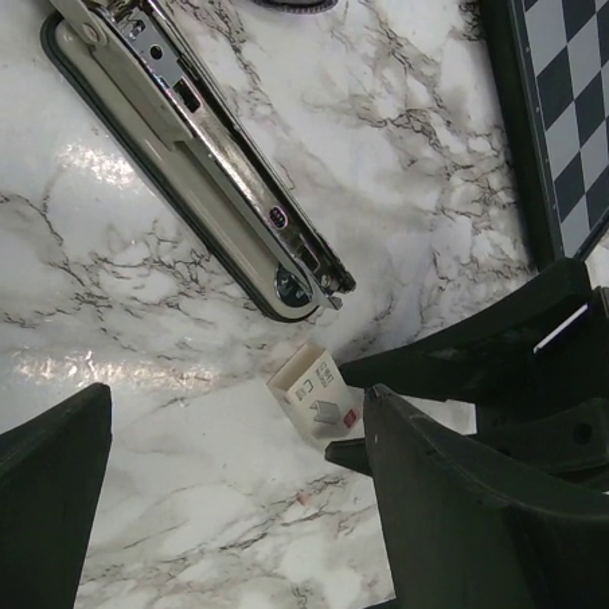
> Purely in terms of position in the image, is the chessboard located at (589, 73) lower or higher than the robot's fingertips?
higher
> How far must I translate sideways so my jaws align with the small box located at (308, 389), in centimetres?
right by 3.0 cm
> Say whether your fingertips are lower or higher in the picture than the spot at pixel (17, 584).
higher
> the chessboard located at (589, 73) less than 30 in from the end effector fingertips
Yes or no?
yes
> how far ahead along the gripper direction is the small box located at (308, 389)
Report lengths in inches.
2.5 in
